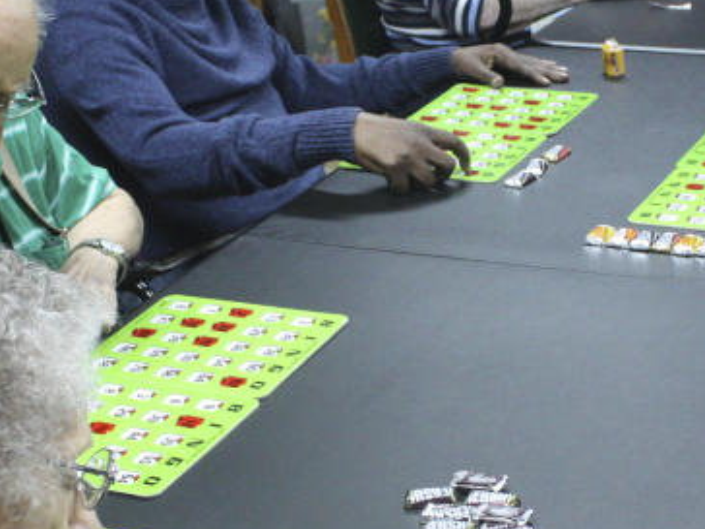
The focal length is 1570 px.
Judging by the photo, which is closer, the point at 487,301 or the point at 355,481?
the point at 355,481

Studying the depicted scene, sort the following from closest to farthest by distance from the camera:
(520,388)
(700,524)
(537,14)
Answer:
(700,524) < (520,388) < (537,14)

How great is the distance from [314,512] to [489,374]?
31cm

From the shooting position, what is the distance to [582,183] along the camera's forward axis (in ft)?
7.53

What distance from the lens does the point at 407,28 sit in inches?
133

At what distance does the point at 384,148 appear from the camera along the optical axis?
229cm

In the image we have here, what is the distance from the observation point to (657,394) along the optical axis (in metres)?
1.69

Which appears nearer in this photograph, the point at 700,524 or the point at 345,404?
the point at 700,524

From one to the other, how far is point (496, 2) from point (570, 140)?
0.76m

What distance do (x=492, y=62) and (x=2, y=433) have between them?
1.83 m

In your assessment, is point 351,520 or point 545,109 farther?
point 545,109

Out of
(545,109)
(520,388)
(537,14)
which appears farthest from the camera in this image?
(537,14)

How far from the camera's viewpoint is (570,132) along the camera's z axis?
8.24 ft

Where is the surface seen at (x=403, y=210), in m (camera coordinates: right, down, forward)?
(0.08, -0.08, 2.27)

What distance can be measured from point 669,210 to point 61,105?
958mm

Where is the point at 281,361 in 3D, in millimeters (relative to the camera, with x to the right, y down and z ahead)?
(-81, 113, 1846)

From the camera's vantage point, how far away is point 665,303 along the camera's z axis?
189 centimetres

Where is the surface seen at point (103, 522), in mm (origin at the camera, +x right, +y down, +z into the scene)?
(-243, 254, 1578)

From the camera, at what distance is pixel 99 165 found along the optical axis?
8.29 feet

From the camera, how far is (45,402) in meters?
1.11

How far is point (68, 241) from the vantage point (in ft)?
7.32

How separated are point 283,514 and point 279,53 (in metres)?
1.47

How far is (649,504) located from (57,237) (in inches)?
40.2
